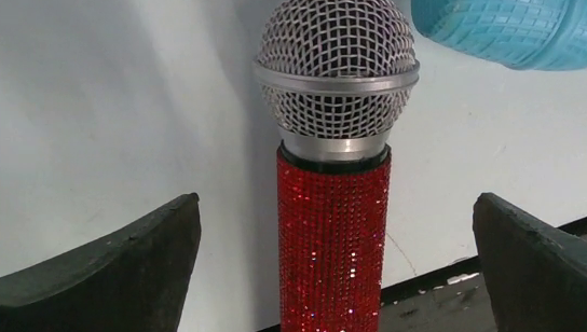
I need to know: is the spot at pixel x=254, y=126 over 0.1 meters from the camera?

yes

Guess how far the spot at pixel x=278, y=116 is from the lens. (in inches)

about 5.6 inches

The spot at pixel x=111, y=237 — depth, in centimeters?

about 11.1 centimeters

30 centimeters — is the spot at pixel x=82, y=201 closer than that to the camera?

yes

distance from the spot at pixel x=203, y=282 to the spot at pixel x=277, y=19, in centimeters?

about 12.4 centimeters

